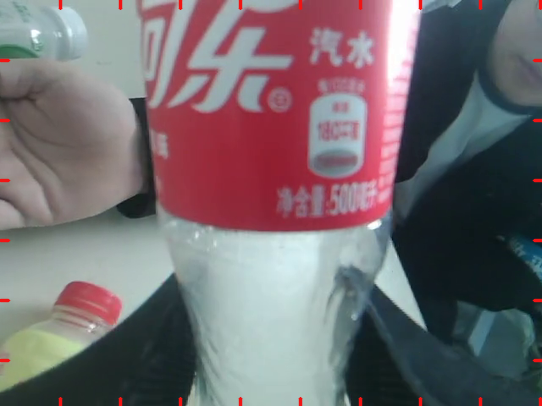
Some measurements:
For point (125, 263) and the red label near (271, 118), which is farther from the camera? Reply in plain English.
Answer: I think point (125, 263).
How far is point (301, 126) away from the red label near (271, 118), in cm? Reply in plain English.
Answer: About 0.5 cm, straight-line.
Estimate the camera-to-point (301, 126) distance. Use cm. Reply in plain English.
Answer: It's roughly 6.4 cm from the lens.
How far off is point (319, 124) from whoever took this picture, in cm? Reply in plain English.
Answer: It's roughly 6.4 cm from the lens.
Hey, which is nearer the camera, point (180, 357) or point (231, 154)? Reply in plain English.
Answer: Point (231, 154) is closer.
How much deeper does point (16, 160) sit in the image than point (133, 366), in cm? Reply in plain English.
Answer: I'd say 15.5 cm.
